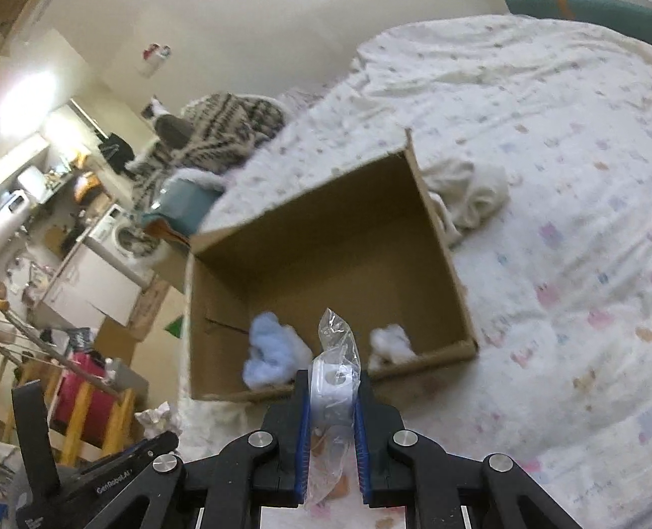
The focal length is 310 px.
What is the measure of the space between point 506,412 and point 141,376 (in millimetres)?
2079

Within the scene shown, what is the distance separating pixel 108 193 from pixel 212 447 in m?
3.300

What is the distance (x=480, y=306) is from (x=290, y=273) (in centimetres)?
24.4

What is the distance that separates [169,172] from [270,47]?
3.649 feet

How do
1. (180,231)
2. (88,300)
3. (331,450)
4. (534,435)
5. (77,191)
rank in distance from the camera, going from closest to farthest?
(331,450)
(534,435)
(180,231)
(88,300)
(77,191)

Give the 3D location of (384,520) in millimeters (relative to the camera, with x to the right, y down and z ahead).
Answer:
(47, 204, 183)

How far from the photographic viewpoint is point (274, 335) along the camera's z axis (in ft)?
1.091

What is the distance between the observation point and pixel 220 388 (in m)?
0.326

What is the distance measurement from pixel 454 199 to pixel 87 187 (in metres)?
3.372

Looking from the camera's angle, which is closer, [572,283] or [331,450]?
[331,450]

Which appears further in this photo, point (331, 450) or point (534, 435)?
point (534, 435)

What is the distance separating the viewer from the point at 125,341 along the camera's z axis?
6.406ft

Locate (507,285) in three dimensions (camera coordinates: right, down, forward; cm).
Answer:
(18.6, 1.7, 27.9)

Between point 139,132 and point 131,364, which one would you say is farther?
point 139,132

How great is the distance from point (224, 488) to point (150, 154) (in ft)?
4.781

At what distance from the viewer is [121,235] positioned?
255.3 cm

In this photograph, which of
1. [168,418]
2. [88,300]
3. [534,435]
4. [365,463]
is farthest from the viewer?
[88,300]

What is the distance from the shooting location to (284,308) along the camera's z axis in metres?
0.396

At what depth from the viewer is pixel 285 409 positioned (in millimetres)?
88

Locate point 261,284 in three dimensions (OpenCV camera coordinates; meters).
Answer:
(-0.092, 0.027, 0.435)

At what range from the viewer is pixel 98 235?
235.5 centimetres

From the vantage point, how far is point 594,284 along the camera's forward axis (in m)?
0.214

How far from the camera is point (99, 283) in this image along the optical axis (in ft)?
7.277
